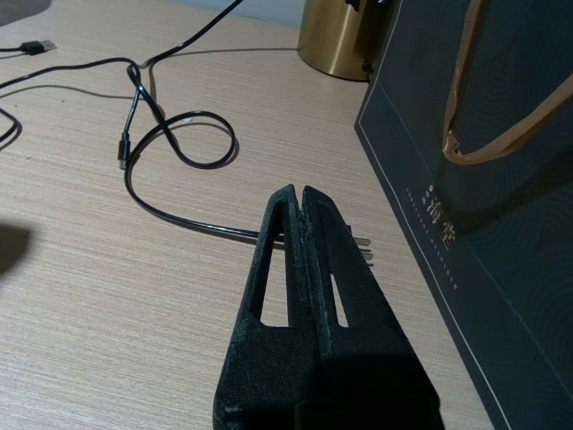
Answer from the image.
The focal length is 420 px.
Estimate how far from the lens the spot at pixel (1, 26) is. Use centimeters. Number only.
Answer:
42.9
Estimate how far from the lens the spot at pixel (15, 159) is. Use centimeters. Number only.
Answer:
30.3
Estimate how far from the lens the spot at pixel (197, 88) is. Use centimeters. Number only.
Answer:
40.9
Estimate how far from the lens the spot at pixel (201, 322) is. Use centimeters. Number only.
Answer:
24.1
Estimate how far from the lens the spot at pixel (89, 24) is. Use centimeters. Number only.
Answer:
46.0
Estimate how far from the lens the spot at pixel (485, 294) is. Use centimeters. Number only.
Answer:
24.0
